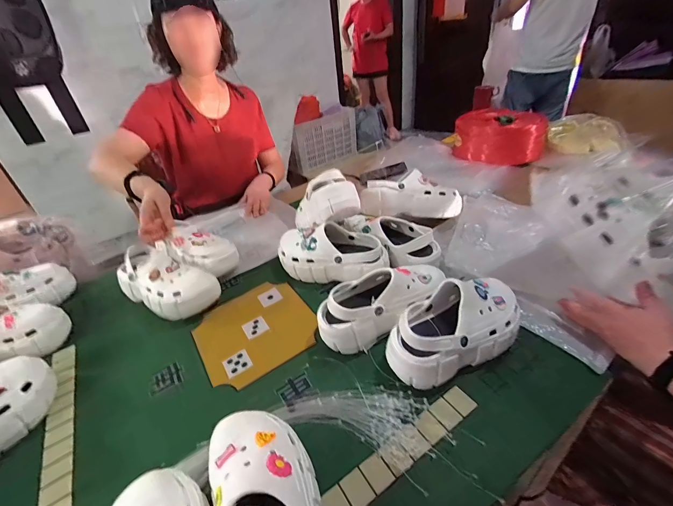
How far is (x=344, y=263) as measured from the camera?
657 mm

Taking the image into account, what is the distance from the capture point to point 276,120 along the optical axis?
242.6 cm

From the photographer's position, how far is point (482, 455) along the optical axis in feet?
1.348

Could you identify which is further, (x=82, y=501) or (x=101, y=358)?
(x=101, y=358)

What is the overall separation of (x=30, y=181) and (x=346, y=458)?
2619 millimetres

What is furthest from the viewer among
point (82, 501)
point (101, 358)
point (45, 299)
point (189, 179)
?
point (189, 179)

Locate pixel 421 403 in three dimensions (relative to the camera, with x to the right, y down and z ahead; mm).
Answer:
(121, 215, 464)

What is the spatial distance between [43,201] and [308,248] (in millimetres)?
2359

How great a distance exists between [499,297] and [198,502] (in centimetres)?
49.9

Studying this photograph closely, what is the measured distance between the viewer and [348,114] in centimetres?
271.4

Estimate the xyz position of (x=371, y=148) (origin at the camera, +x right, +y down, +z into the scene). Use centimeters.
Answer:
(28.6, -86.1, 267.0)

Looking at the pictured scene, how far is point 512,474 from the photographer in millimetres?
390

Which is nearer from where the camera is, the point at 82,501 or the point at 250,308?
the point at 82,501

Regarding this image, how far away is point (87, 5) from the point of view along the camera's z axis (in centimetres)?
181.2

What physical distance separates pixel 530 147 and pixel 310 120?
1898 millimetres

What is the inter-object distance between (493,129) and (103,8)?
227.0 centimetres

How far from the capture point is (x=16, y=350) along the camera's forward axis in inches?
23.63

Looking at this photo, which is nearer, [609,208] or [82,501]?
[82,501]

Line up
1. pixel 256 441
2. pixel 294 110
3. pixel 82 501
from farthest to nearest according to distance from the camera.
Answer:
pixel 294 110 > pixel 82 501 > pixel 256 441

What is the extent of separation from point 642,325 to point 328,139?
8.227 feet

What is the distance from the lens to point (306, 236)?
70.5 centimetres

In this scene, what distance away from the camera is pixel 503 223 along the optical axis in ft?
2.686

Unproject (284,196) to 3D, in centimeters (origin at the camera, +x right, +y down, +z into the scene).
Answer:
(-32.2, -35.2, 201.1)
